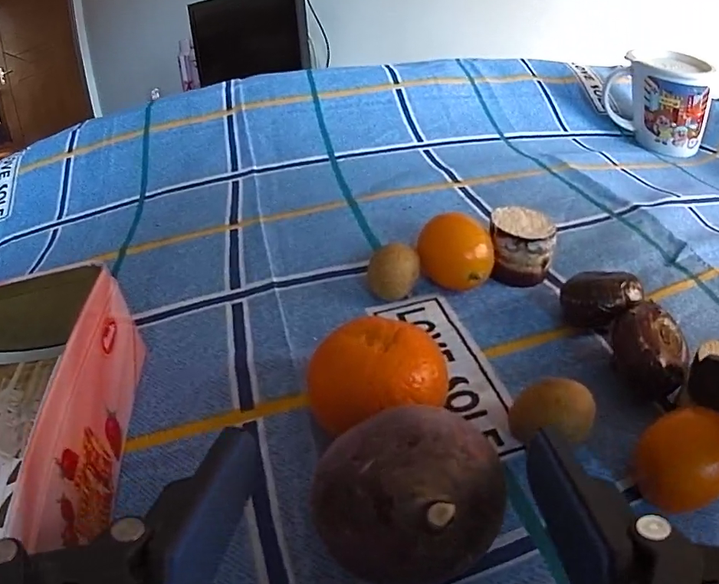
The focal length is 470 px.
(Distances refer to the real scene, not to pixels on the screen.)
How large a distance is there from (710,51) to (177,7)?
250.3 cm

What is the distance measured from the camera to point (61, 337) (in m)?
0.203

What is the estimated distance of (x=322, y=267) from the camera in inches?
9.60

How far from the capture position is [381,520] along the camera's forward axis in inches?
3.70

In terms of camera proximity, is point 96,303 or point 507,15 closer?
point 96,303

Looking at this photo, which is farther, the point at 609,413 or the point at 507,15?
the point at 507,15

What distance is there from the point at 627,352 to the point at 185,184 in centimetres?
32.5

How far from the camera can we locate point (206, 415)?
16.9cm

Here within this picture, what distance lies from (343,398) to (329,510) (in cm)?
4.0

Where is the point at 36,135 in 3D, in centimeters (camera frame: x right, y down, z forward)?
(-288.8, -141.6, 327.8)

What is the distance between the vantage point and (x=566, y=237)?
25.5 cm

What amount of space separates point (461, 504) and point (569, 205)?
25.1 centimetres

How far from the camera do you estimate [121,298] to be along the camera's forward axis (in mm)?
183

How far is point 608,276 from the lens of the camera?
0.187 meters

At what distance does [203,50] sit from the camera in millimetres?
1838

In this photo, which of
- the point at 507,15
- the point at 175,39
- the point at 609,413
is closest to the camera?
the point at 609,413

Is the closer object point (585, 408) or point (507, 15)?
point (585, 408)

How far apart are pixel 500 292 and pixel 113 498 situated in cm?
19.0

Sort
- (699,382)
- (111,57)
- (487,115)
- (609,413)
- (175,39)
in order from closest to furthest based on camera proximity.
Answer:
1. (699,382)
2. (609,413)
3. (487,115)
4. (175,39)
5. (111,57)

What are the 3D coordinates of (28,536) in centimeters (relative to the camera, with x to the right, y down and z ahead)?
(-8.7, 6.1, 8.6)

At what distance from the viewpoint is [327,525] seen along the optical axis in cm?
10.3

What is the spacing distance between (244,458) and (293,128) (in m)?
0.330

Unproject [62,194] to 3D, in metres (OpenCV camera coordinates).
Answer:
(-0.258, -0.087, 0.342)
